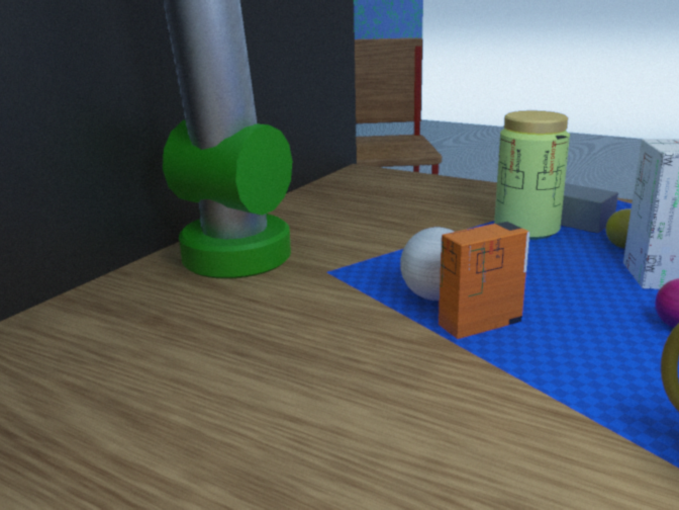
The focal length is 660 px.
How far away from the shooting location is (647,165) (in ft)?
1.991

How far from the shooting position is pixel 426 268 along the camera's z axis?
57.0cm

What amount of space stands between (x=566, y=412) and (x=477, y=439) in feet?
0.232

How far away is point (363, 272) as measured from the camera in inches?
26.37

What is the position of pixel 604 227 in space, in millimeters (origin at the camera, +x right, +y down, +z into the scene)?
(312, -33, 765)

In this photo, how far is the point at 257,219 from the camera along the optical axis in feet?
2.225

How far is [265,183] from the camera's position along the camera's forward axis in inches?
25.81

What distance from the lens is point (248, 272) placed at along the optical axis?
2.172 feet

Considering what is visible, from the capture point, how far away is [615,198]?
77.2 cm

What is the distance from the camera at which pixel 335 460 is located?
1.332 ft

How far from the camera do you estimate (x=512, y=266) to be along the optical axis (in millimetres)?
536

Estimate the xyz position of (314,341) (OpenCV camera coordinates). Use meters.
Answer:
(-0.020, 0.071, 0.543)

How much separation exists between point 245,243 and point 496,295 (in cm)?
25.7

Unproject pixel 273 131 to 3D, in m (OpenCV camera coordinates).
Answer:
(-0.065, -0.122, 0.651)

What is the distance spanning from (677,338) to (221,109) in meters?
0.430
